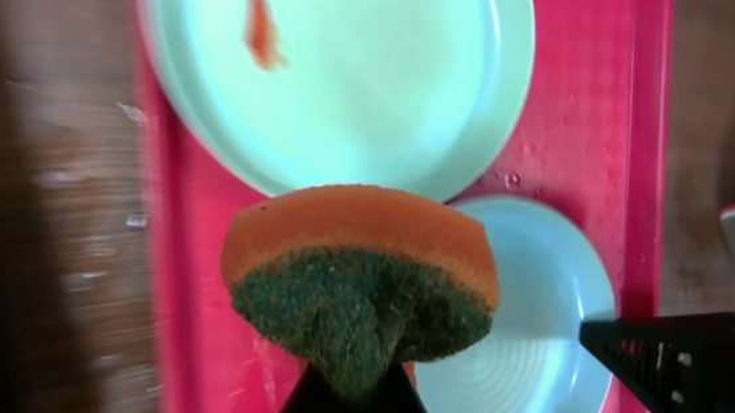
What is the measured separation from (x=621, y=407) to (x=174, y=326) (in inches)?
12.01

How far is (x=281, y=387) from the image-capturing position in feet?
0.72

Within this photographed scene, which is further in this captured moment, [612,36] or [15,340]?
[612,36]

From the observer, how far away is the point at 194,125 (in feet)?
0.62

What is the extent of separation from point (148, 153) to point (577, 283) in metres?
0.26

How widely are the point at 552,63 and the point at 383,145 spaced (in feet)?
0.41

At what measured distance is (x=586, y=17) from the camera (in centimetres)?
27.5

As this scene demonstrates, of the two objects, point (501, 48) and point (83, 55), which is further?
point (501, 48)

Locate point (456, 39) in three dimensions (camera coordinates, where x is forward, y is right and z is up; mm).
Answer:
(242, 49, 93)

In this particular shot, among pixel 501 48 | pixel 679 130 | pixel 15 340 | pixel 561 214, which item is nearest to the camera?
pixel 15 340

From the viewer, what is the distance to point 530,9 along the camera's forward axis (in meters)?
0.24

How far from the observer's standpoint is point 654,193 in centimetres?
29.2

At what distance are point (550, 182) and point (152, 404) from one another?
25.4cm

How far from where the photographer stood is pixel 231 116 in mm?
200

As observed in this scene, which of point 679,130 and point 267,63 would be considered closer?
point 267,63

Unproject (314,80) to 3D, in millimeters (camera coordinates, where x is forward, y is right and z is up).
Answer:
(217, -27, 63)

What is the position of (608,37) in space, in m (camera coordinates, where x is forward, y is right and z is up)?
(0.282, 0.155, 0.109)

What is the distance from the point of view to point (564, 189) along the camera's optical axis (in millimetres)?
276

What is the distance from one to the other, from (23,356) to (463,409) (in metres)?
0.23

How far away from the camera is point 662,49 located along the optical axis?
285 mm

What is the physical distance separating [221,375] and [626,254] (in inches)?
10.65

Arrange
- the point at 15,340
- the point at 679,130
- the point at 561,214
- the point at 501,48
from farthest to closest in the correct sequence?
the point at 679,130, the point at 561,214, the point at 501,48, the point at 15,340

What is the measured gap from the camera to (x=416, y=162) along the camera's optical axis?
0.766ft
